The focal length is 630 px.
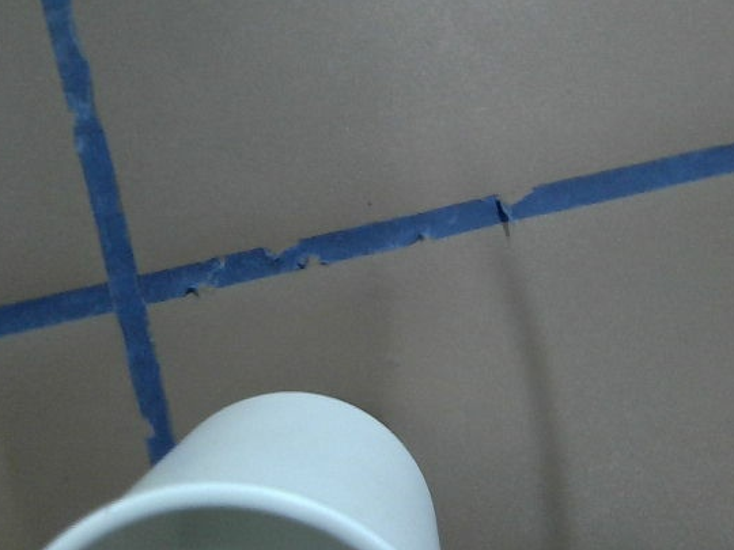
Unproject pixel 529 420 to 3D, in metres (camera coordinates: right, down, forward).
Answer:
(0.053, 0.047, 0.205)

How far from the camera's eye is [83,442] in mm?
204

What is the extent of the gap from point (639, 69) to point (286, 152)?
11.9 cm

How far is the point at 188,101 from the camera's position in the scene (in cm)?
20.3

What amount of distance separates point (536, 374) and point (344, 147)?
97 mm

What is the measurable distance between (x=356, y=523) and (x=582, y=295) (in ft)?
0.36

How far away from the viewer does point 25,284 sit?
0.20m

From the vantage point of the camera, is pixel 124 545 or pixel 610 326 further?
pixel 610 326

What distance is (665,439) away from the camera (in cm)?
20.5

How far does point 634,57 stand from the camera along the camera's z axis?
0.20 meters

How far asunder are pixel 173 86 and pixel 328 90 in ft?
0.16

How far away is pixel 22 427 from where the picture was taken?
20.3cm

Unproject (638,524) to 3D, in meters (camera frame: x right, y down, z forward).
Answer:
(0.089, 0.082, 0.205)

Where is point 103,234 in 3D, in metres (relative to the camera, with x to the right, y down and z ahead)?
(-0.085, -0.013, 0.203)

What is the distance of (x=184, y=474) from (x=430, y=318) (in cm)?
9.0

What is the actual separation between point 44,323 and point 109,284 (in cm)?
2.4

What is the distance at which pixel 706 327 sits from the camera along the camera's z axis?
0.20m

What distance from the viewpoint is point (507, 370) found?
0.671 feet

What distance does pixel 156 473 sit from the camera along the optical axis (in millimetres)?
162

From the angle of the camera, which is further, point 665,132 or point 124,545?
point 665,132
